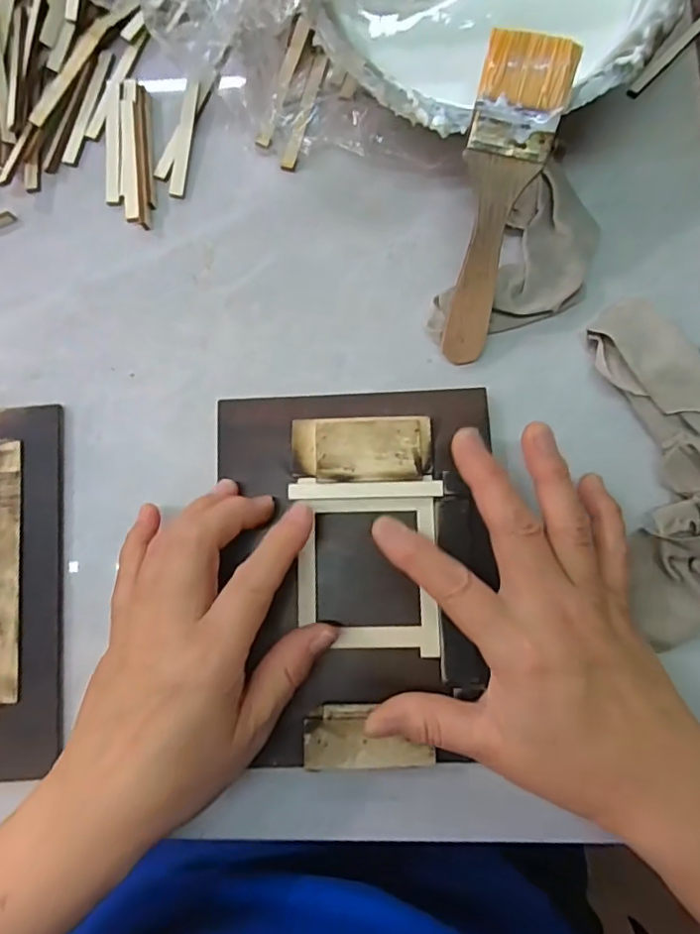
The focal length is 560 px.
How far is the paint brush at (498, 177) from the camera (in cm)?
28.6
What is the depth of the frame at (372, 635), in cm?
28.6
